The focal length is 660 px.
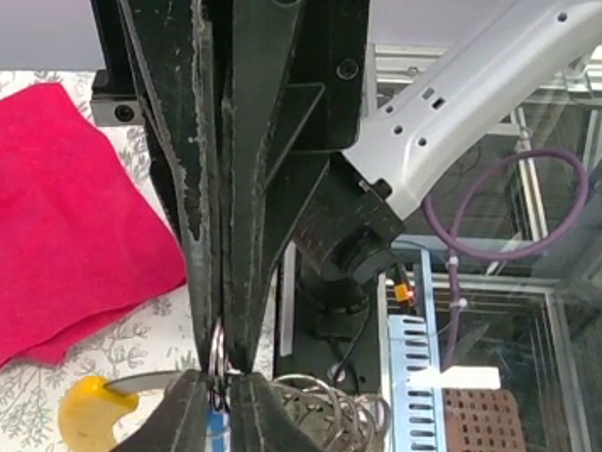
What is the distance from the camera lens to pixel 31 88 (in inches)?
26.68

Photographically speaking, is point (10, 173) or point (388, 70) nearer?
point (10, 173)

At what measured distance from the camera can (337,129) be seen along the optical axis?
19.1 centimetres

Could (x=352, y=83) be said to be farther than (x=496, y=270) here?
No

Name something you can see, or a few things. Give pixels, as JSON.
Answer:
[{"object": "keyring", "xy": [218, 354]}, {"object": "yellow key", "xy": [95, 415]}, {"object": "silvery coil", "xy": [344, 415]}]

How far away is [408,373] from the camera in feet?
1.757

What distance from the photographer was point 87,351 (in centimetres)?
52.5

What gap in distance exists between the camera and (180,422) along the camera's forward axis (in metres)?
0.103

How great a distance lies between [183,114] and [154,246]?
1.479 ft

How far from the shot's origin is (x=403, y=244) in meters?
0.616

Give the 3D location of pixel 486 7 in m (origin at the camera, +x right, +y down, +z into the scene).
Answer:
(0.194, -0.229, 0.751)

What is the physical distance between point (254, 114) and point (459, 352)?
18.01 inches

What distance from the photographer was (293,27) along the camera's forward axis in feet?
0.454

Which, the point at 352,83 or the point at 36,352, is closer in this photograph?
the point at 352,83

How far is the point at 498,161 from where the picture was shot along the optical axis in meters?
0.692

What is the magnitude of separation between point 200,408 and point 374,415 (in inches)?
16.45

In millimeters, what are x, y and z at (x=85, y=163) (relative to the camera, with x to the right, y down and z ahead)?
(-206, -60, 621)

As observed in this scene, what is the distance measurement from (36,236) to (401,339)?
32.6 cm
